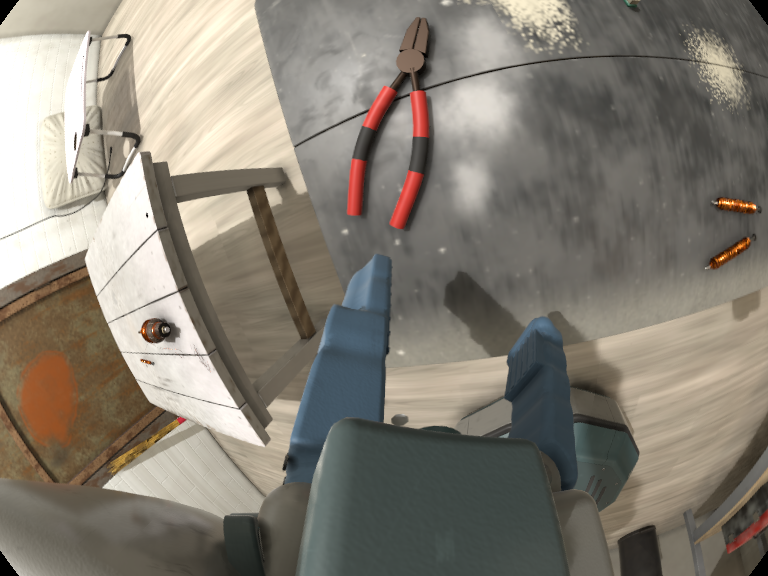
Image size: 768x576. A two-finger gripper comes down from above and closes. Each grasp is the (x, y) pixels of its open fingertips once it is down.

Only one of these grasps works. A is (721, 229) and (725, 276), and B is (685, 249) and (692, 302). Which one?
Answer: A

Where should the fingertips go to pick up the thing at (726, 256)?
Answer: [[728, 234], [730, 265]]

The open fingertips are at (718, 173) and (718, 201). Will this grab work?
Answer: No

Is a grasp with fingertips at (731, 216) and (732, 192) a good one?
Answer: Yes

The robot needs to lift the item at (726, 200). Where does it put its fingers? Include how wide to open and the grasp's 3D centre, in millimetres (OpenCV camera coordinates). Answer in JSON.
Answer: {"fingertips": [[730, 221], [731, 186]], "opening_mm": 33, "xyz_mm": [325, -78, 102]}

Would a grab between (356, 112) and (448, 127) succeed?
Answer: Yes

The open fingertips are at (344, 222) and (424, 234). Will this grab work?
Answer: No

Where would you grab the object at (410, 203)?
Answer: [[359, 108], [446, 124]]

